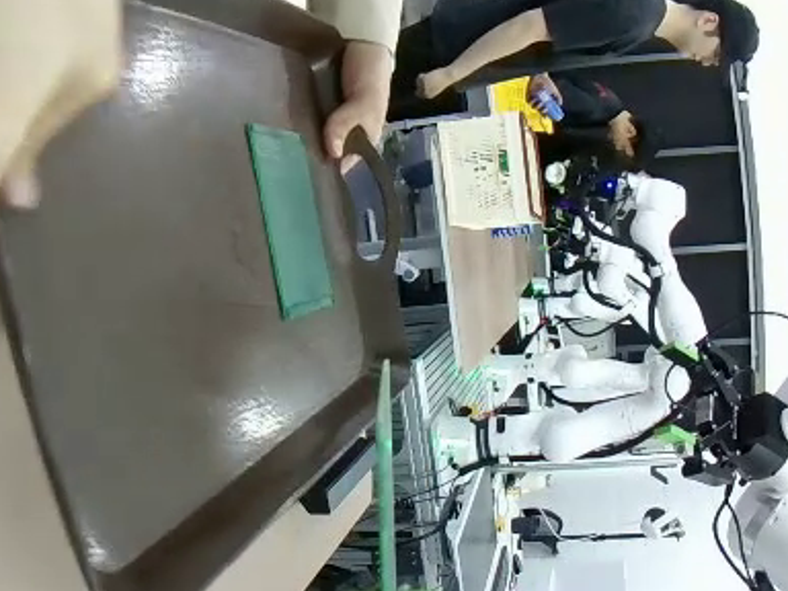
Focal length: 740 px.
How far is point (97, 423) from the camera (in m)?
0.290
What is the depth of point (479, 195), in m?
1.700
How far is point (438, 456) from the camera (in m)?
2.003
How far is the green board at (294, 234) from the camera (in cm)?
50.5
